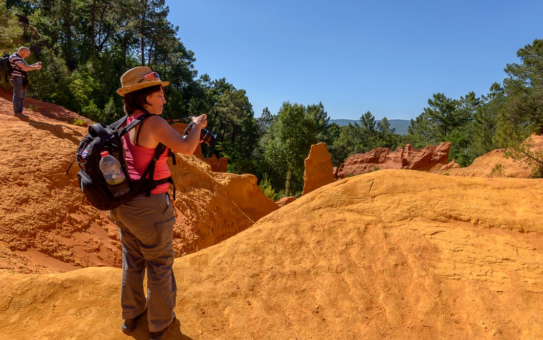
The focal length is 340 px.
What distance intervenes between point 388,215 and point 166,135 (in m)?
2.80

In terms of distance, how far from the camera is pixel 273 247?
3.68m

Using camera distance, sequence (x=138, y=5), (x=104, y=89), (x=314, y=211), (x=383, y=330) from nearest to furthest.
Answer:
(x=383, y=330), (x=314, y=211), (x=104, y=89), (x=138, y=5)

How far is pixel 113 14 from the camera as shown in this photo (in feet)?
101

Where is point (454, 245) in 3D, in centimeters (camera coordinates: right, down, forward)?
(191, 78, 351)

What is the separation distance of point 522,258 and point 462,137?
142ft

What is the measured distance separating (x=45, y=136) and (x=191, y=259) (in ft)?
15.6

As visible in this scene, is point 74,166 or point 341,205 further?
point 74,166

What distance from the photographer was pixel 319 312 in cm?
290

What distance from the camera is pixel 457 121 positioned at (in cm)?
4816

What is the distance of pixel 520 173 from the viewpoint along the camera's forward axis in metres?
16.4

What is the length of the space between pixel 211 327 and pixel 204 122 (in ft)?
5.34

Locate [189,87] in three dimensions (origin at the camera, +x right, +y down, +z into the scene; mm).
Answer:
(-8762, -8786, 36434)

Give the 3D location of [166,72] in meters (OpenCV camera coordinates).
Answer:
(-10.61, -9.81, 34.30)

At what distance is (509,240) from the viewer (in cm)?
350

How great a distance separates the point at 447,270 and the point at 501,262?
55 cm

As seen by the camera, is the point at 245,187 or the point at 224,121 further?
the point at 224,121

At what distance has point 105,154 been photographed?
2.20 m

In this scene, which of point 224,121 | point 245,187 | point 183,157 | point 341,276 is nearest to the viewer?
point 341,276

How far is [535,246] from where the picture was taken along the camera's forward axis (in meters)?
3.45

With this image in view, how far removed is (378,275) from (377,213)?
960mm

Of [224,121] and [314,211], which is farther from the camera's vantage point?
[224,121]

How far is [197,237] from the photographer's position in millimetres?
7001
